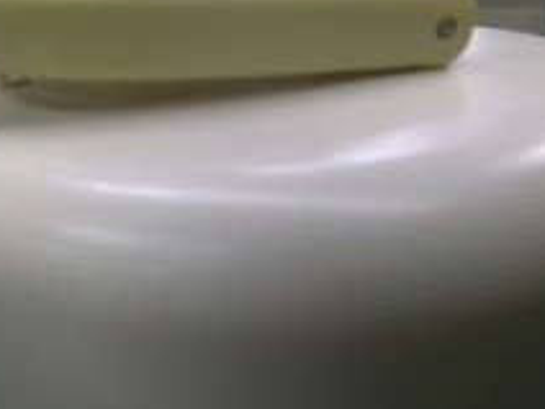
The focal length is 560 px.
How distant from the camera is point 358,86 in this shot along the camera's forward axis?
60 millimetres

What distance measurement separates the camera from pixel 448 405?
0.157ft

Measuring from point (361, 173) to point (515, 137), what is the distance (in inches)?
0.62

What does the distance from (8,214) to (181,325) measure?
0.018 meters

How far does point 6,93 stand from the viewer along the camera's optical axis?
0.059 metres

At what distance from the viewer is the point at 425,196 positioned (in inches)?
1.82

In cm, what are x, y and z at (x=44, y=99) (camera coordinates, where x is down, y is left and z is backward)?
(-1.1, 2.4, -5.9)

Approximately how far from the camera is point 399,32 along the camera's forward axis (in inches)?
2.42

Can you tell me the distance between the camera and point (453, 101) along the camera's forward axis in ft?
0.191

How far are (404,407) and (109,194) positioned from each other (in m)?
0.030

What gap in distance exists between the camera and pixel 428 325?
0.145 feet

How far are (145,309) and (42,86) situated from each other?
0.030 meters

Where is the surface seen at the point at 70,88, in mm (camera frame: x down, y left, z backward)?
(-12, 21, -58)

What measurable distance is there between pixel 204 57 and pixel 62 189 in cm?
1.9

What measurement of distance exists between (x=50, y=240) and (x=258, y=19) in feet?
0.095

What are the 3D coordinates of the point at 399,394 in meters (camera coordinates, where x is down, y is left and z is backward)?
(0.016, -0.010, -0.046)

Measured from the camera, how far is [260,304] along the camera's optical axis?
4.2 centimetres

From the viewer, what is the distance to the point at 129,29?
0.052 meters
